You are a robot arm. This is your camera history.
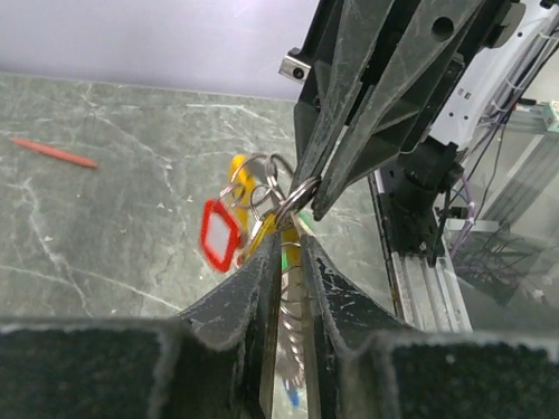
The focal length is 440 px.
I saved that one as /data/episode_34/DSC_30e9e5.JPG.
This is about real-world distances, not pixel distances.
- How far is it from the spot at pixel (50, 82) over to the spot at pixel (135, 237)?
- 15.1 in
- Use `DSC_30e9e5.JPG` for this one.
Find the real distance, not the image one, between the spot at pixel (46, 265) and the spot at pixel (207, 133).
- 12.6 in
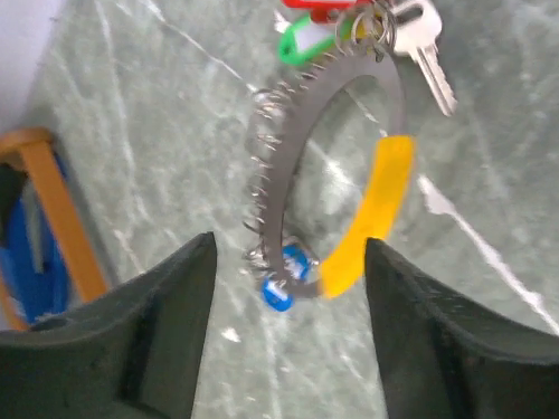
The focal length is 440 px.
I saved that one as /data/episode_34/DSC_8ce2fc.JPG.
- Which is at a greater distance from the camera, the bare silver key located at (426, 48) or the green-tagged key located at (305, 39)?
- the green-tagged key
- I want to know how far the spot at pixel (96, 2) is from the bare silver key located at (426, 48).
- 9.7 in
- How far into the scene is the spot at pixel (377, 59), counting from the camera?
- 8.1 in
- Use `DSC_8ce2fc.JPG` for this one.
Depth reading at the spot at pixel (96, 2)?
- 12.3 in
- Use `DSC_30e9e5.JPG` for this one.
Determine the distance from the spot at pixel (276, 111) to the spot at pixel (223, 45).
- 6.1 in
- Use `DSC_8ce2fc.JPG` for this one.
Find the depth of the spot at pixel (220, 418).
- 13.5 in
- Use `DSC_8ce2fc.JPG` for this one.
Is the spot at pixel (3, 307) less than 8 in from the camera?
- no
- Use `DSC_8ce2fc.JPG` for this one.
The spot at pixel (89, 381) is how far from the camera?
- 2.4 in
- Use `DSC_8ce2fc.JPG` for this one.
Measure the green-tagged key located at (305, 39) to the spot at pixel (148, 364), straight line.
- 7.2 in
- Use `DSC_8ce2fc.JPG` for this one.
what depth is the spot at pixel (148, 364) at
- 3.3 in
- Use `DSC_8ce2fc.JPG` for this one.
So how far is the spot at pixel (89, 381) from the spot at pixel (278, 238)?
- 7.8 in
